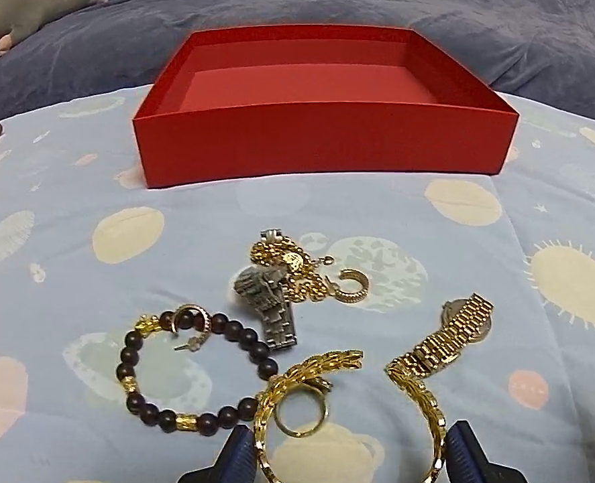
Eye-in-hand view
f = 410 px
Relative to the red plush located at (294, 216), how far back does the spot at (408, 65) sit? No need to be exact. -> I can't tell, because I don't see any red plush.
How far away from the viewer does the spot at (80, 261) sit? No need to be exact. -> 21 centimetres
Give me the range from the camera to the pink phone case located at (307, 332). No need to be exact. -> I can't spot any pink phone case.
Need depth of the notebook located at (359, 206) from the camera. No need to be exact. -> I don't see a notebook.
What depth would a depth sensor at the camera report for the empty red box located at (318, 143)? No need to be exact. -> 25 centimetres
